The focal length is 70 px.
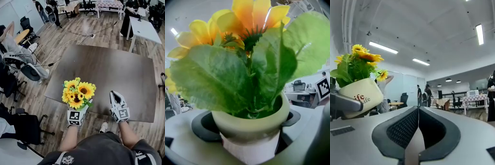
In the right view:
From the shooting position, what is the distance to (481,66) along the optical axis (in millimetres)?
2825

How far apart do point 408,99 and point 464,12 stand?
203.72 inches

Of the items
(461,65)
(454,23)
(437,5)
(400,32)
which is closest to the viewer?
(437,5)

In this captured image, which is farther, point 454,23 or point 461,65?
point 461,65

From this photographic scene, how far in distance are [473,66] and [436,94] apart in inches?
107.26

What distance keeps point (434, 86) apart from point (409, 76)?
2.673 metres

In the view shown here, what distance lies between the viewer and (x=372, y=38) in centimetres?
286.6

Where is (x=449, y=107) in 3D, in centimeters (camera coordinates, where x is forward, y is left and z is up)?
(439.1, -242.6, -170.6)

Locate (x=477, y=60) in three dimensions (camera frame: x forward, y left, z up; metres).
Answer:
(2.993, -3.670, 1.100)

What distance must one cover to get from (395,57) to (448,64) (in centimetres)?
359.4

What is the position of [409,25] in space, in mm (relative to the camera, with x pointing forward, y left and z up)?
(2451, 166, 2335)

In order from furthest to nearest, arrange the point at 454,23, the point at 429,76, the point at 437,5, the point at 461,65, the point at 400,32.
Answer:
the point at 429,76 → the point at 461,65 → the point at 400,32 → the point at 454,23 → the point at 437,5

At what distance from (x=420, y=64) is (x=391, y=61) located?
2.431m

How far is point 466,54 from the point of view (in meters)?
3.435

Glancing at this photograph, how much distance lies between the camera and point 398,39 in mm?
3244

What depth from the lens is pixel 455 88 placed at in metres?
5.646

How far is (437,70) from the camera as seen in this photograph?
5.045 metres

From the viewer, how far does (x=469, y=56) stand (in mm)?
3344

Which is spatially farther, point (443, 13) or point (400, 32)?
point (400, 32)

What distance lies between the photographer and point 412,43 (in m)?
3.554

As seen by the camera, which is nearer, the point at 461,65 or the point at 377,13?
the point at 377,13

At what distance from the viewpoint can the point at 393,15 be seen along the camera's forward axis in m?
1.951

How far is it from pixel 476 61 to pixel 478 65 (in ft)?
0.980
